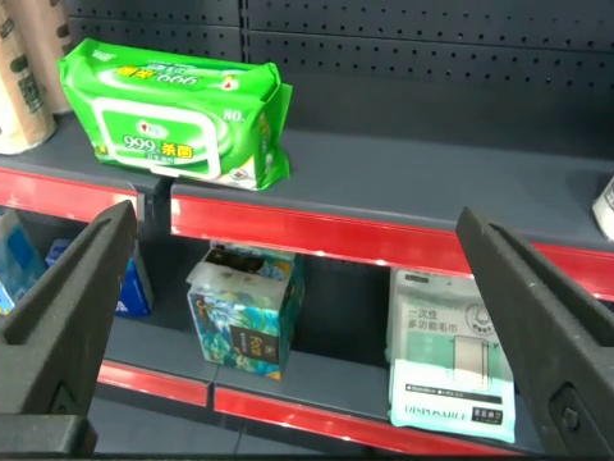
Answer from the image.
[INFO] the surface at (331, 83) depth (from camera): 586 mm
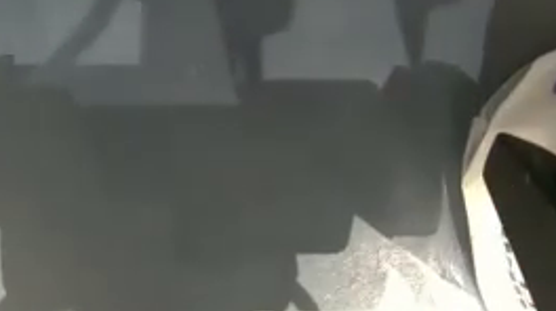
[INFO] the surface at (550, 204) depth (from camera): 119 mm
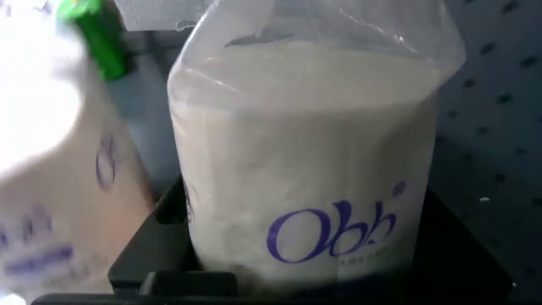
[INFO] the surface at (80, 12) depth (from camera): 446 mm
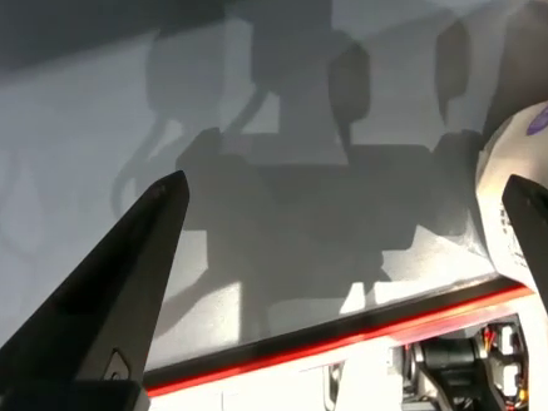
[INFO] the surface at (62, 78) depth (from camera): 179 mm
